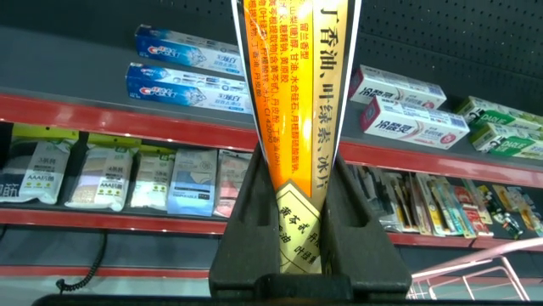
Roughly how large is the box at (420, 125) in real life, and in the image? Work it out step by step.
Actual size ≈ 19.6 cm
Endpoints: (363, 112), (464, 135)
Size in pixels = √((464 - 363)² + (135 - 112)²) = 104 px
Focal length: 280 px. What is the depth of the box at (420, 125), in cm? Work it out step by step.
Depth = focal length × actual size / size in pixels = 280 × 19.6 / 104 = 52.8 cm
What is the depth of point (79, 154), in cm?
76.7
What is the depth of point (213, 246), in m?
1.12
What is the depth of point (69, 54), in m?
0.44
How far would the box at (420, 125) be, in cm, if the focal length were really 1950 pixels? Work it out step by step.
Depth = focal length × actual size / size in pixels = 1950 × 19.6 / 104 = 367.5 cm
